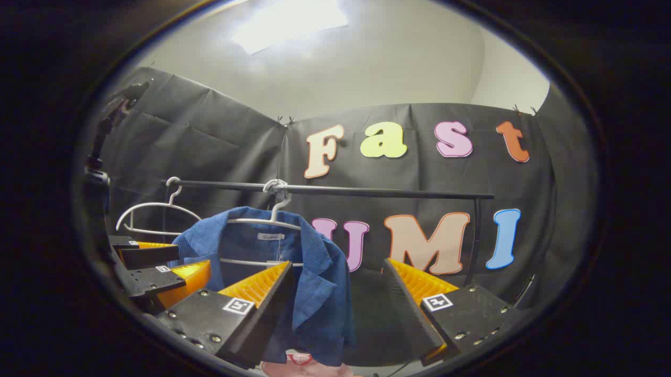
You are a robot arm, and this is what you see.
Does the gap between the lens and the spot at pixel (199, 223) exceed 0.1 metres? (Y/N)
Y.
Does the gap between the lens and the spot at pixel (371, 310) exceed 1 metre? (Y/N)
N.
Does the gap between the lens and the spot at pixel (357, 241) exceed 2 metres? (Y/N)
N.
Does the gap between the lens and the spot at pixel (410, 242) exceed 1 metre? (Y/N)
N.
Does the gap between the lens and the spot at pixel (479, 214) exceed 0.5 metres? (Y/N)
N.
Does the gap between the lens and the spot at pixel (382, 144) exceed 0.35 metres? (Y/N)
Y.
